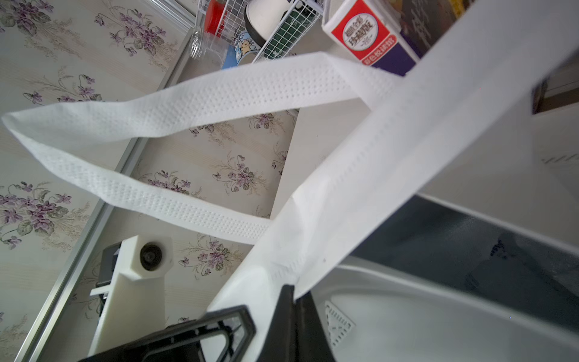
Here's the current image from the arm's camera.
Input: the depth at the point at <284, 60>?
(a) 4.3 centimeters (b) 20.5 centimeters (c) 9.3 centimeters (d) 1.9 centimeters
Output: (c) 9.3 centimeters
Input: the depth at the point at <227, 37>?
(a) 27.3 centimeters (b) 46.4 centimeters
Output: (b) 46.4 centimeters
Input: the depth at the point at <207, 158>?
(a) 59.5 centimeters (b) 97.7 centimeters
Output: (a) 59.5 centimeters
